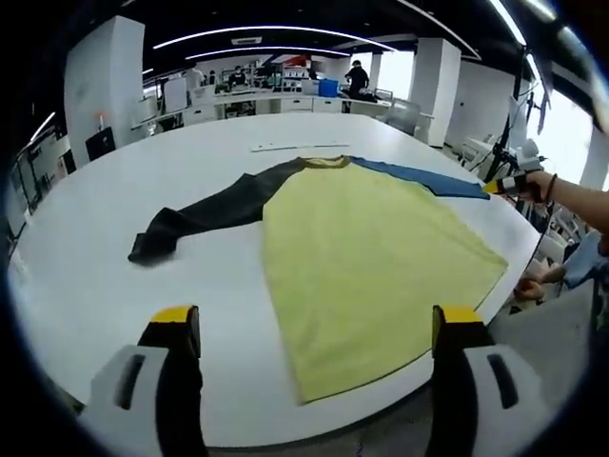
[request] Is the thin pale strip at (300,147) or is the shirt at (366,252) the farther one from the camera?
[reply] the thin pale strip
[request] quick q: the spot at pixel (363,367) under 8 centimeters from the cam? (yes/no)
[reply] no
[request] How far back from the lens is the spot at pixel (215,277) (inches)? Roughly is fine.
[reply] 8 inches
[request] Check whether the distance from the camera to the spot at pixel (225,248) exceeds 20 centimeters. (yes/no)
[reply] yes
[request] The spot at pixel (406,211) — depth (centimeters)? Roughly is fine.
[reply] 33 centimeters
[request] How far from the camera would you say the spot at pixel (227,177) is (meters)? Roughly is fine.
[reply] 0.39 meters
